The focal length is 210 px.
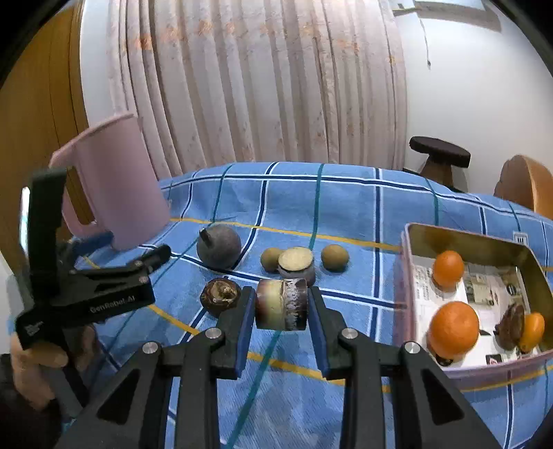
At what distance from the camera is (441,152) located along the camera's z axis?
49.30 inches

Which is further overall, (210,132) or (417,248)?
(210,132)

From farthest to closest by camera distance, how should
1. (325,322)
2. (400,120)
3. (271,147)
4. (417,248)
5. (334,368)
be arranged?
1. (400,120)
2. (271,147)
3. (417,248)
4. (325,322)
5. (334,368)

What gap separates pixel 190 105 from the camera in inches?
29.00

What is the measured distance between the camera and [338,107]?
120.2 centimetres

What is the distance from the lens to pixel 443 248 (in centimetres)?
18.5

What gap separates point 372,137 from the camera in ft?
5.211

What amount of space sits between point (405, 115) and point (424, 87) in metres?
0.430

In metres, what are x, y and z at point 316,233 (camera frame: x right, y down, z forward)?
(0.046, -0.005, 0.260)

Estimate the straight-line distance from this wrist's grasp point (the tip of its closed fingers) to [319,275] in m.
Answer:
0.093

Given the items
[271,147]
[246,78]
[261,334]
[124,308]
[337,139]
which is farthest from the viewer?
[337,139]

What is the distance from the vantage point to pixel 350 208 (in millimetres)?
249

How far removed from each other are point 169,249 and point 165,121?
0.819 meters

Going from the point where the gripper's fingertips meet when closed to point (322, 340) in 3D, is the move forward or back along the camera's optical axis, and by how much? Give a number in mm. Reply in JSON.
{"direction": "back", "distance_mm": 54}

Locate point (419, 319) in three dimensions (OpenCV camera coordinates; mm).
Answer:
(125, 73, 149)

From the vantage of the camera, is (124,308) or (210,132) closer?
(124,308)

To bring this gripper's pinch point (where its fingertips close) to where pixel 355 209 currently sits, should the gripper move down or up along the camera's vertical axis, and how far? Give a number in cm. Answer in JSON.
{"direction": "up", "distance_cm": 7.1}

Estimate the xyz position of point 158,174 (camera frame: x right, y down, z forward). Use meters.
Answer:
(-0.520, -0.276, 0.783)

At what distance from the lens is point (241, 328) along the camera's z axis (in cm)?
8.1

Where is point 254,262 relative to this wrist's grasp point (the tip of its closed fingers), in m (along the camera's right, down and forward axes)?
(-0.029, -0.008, 0.111)

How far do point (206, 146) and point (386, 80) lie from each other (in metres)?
1.706

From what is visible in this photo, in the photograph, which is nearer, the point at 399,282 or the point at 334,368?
the point at 334,368

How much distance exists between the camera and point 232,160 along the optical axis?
38.13 inches

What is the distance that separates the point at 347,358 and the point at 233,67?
115.5 centimetres

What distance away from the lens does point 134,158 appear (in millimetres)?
260

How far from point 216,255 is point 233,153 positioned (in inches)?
34.21

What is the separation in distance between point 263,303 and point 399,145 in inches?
93.55
